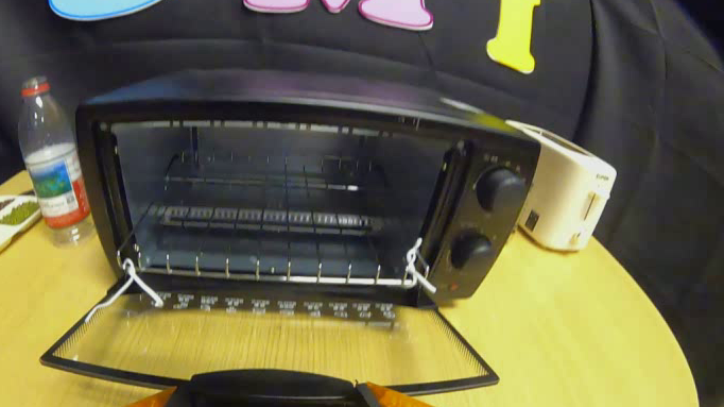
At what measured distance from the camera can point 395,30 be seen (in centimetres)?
62.4

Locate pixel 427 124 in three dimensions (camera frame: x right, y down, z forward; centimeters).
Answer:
(4.6, -6.0, 22.8)

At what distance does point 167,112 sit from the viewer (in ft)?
0.602

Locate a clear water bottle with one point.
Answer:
(53, 164)

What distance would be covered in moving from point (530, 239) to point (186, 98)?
0.543 meters

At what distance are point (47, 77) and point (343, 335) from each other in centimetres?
73.2

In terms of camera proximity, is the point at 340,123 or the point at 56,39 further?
the point at 56,39

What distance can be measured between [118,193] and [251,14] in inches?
20.07

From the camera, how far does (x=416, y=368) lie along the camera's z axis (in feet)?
0.831

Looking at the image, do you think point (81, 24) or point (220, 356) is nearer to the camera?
point (220, 356)

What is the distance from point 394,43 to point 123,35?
51.5 cm

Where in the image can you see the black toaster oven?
(308, 180)

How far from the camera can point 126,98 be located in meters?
0.176

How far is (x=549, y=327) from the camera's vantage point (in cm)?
33.5

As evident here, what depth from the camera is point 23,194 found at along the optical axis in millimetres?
359

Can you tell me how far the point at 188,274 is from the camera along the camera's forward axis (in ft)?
0.804

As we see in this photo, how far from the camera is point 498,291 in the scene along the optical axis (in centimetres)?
38.4

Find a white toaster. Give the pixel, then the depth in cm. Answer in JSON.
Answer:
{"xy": [565, 185], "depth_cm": 46.1}

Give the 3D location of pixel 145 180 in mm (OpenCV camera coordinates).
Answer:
(-188, -29, 265)

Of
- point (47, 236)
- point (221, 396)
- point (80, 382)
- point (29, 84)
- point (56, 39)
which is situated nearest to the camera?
point (221, 396)
